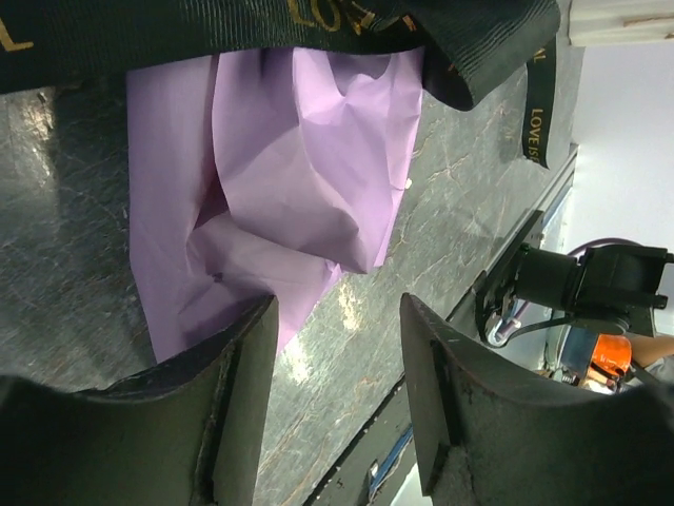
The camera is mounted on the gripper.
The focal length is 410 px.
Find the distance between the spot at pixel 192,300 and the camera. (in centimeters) 11.7 centimeters
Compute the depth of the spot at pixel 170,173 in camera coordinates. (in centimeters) 9.9 centimeters
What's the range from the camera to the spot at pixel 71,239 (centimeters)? 11.3 centimeters
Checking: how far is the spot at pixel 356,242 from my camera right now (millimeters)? 114 millimeters
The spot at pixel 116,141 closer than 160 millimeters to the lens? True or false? true
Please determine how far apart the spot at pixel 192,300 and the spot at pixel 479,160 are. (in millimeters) 283 millimeters
